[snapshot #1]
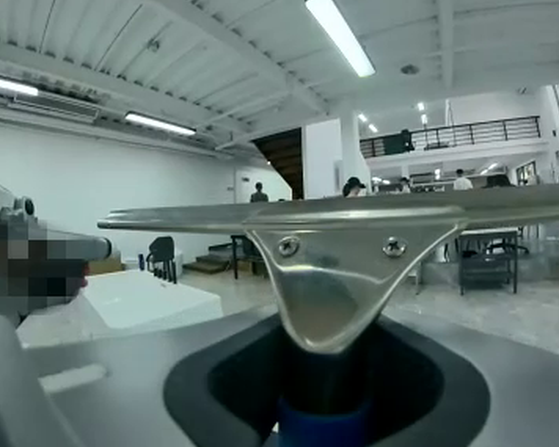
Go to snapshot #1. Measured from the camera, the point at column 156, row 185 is 4.77 meters away.
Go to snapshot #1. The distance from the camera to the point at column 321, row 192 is 4.33 meters.
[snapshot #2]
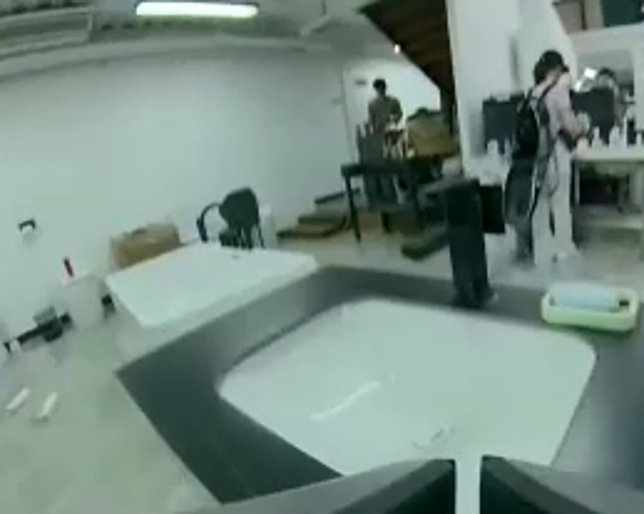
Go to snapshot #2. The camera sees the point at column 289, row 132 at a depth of 5.54 meters.
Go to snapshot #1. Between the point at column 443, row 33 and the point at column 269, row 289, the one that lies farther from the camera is the point at column 269, row 289.
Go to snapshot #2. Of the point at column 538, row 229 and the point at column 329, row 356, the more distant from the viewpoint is the point at column 538, row 229.
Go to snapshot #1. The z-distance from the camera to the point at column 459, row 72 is 2.17 meters.
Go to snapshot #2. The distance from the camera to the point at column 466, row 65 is 3.36 meters.
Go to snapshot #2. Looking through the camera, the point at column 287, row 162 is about 5.60 meters away.
